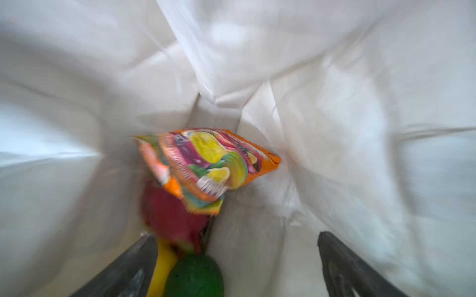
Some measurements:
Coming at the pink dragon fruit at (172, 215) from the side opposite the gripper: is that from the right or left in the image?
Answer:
left
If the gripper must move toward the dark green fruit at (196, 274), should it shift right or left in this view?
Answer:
left
